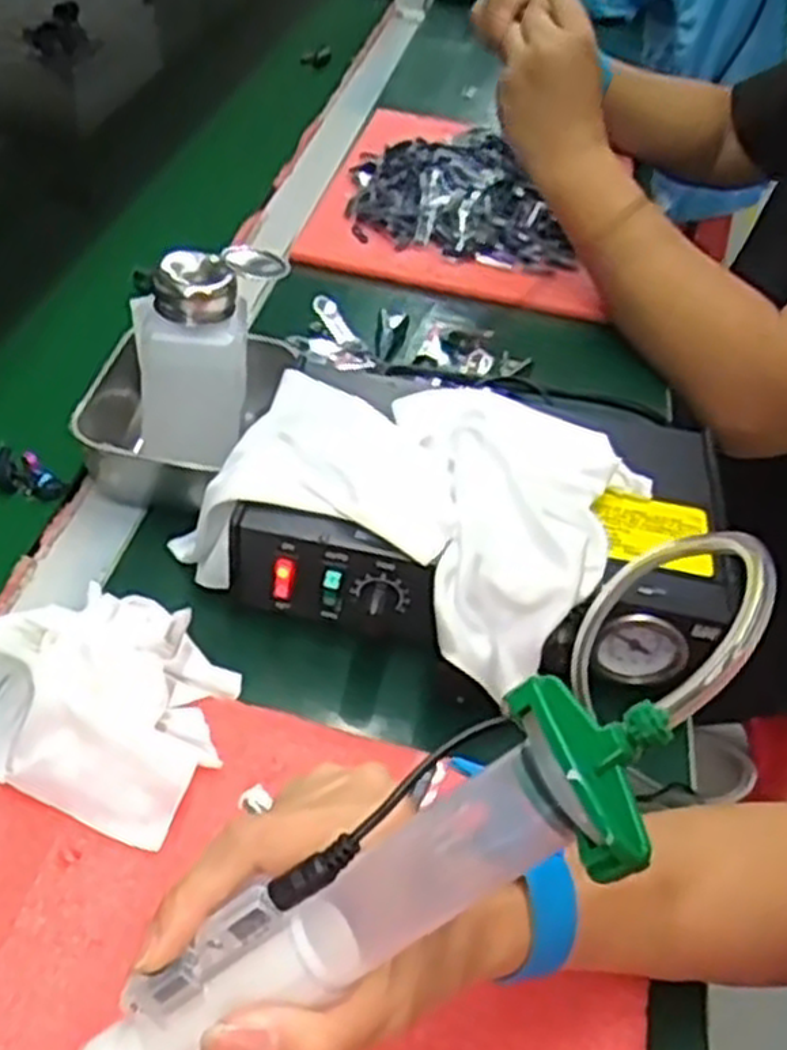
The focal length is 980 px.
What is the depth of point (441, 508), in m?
0.460
